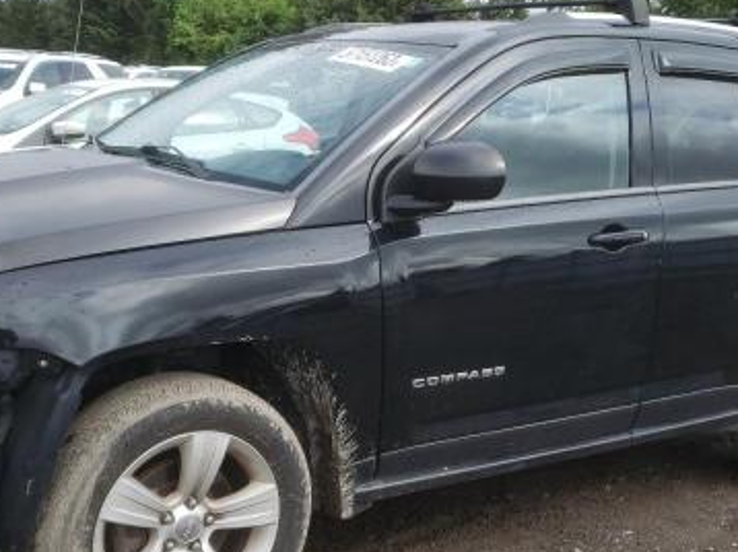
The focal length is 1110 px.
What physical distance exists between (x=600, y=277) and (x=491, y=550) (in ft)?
3.41

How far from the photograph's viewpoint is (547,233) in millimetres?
3548

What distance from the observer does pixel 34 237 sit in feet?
9.06

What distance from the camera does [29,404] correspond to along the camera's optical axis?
2649mm

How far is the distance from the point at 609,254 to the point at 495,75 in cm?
70

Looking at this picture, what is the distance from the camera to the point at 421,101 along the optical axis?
339 cm

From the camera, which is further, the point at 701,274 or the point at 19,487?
the point at 701,274

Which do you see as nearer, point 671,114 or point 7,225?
point 7,225

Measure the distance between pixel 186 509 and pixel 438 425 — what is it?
0.86 meters

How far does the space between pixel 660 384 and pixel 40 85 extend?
11578 mm

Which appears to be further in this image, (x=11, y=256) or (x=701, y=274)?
(x=701, y=274)

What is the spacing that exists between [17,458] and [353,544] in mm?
1546

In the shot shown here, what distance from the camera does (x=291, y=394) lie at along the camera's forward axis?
319cm

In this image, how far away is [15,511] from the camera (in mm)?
2647

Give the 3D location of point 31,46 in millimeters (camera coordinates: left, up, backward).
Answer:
(15218, 10376, -49720)

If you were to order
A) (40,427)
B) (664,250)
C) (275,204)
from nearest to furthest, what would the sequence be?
(40,427), (275,204), (664,250)

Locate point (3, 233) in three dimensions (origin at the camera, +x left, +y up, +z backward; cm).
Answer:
(93, 11, -277)

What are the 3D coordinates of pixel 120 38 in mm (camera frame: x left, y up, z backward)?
(10475, 10023, -46649)

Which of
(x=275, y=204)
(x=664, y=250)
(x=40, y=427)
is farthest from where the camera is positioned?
(x=664, y=250)

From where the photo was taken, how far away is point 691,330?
4015mm

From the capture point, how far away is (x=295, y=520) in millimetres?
3136

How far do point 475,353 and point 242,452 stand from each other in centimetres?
82

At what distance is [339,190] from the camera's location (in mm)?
3187
